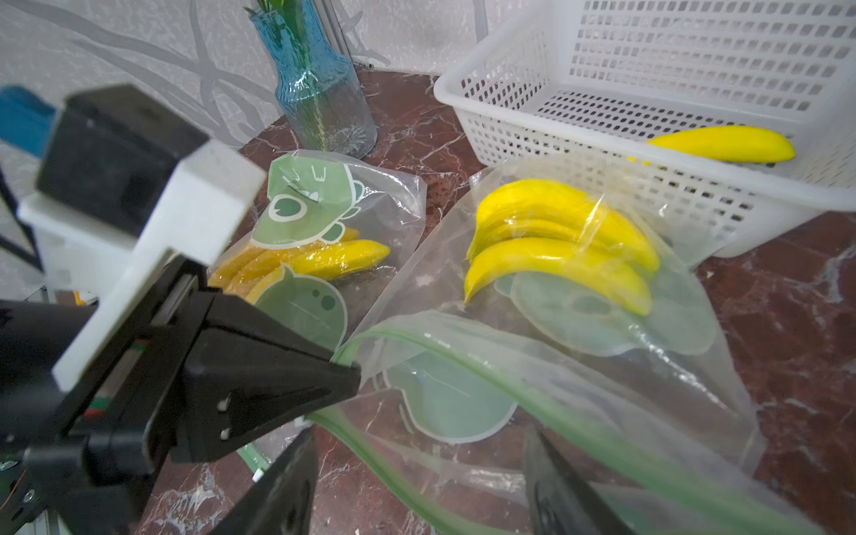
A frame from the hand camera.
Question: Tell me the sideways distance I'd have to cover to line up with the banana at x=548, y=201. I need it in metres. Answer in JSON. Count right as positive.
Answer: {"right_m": 0.11}

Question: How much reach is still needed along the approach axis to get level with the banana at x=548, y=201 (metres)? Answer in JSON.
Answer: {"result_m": 0.20}

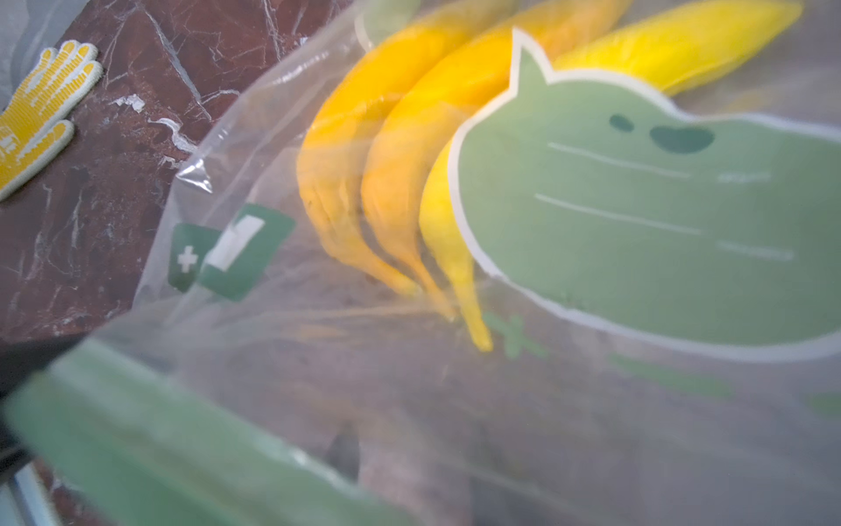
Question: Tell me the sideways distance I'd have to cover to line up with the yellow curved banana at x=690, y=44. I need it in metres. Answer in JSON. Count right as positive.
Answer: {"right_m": 0.11}

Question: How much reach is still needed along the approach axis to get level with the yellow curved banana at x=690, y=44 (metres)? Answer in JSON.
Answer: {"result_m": 0.07}

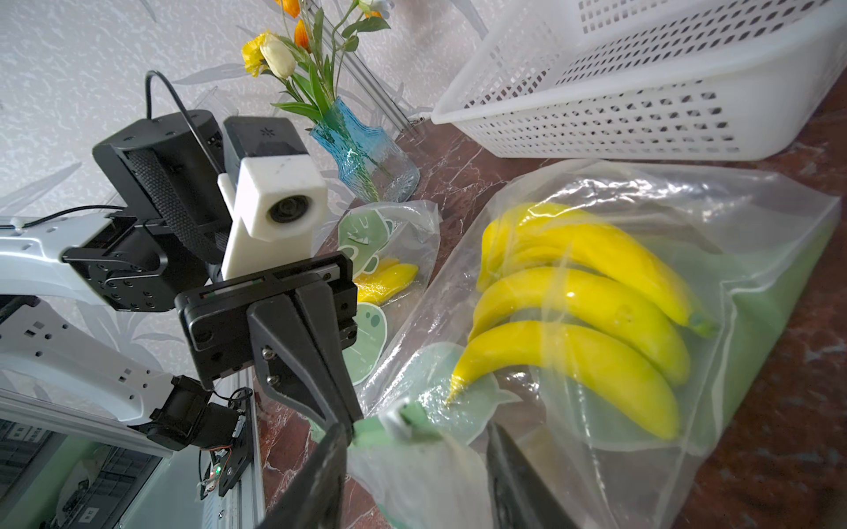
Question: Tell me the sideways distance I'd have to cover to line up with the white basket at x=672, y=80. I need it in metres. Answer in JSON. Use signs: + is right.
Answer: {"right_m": 0.14}

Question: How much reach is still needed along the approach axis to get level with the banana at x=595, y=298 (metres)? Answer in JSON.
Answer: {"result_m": 0.10}

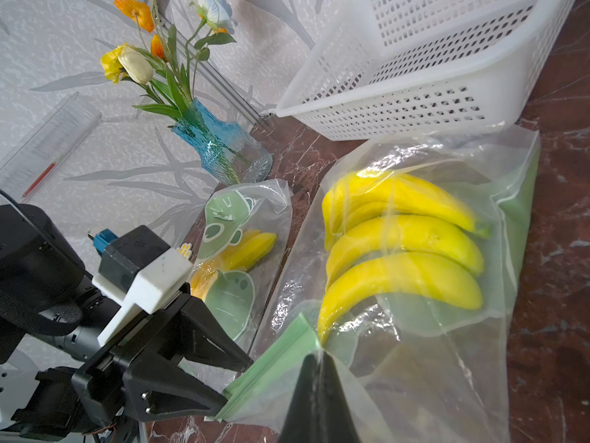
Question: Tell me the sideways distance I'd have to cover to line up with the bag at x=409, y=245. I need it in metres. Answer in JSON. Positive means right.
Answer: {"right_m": 0.07}

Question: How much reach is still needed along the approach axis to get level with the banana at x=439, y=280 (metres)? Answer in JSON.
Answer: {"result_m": 0.08}

